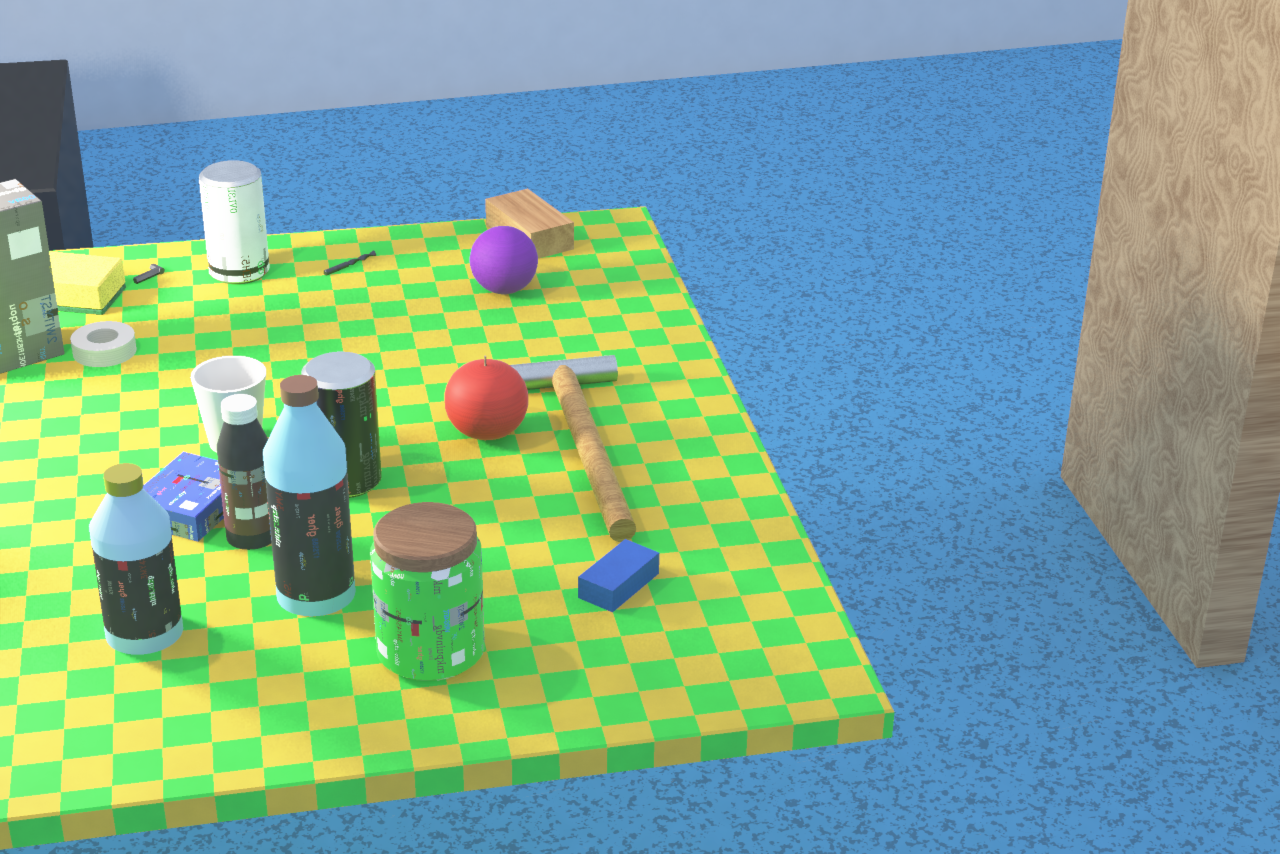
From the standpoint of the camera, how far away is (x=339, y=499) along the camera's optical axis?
168.1 centimetres

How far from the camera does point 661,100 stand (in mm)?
4884

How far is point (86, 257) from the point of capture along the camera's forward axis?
2.212m

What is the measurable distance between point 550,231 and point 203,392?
21.16 inches

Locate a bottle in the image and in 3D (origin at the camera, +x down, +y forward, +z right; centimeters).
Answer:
[135, 565], at (11.0, 163.0, -40.2)

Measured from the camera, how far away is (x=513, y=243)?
2189mm

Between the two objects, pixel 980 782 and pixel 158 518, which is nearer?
pixel 158 518

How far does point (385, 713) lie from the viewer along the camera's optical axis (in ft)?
5.294

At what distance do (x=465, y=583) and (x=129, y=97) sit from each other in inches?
131.73

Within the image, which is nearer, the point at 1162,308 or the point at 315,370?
the point at 315,370

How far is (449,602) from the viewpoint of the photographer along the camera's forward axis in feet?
5.275

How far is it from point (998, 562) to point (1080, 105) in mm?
1982

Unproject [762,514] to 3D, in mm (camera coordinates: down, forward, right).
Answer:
(80, 1865, 112)

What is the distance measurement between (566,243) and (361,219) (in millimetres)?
2051

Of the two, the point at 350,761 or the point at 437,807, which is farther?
the point at 437,807

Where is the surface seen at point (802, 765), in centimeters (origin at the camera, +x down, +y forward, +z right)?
(46.7, 281.7, 22.4)

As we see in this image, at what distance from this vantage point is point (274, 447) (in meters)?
1.655

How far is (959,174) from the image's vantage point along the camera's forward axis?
14.883ft
